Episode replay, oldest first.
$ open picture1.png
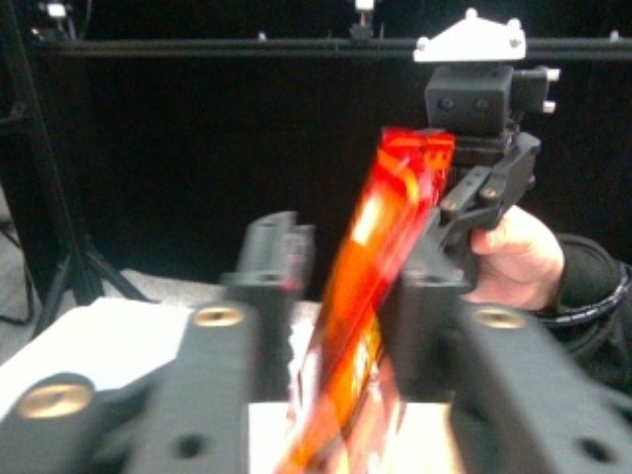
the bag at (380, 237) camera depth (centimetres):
9.1
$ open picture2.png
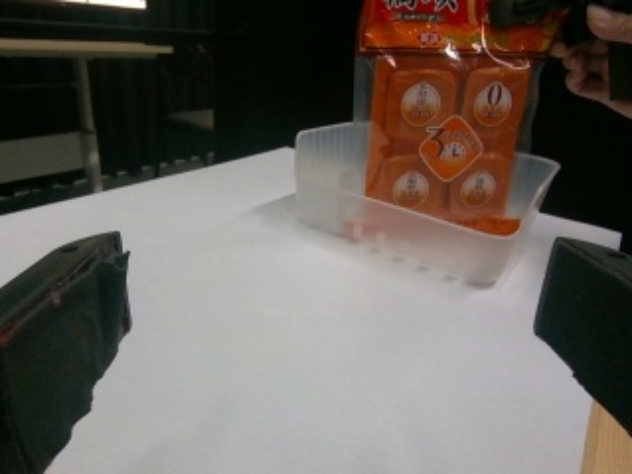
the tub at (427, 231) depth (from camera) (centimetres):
37.8
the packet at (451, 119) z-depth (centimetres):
41.0
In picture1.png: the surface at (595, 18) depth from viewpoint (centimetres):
107.3
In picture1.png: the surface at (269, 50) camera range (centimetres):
113.9
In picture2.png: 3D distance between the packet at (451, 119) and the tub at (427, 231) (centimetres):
11.5
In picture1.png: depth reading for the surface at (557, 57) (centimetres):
104.1
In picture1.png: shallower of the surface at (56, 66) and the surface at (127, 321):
surface at (127, 321)
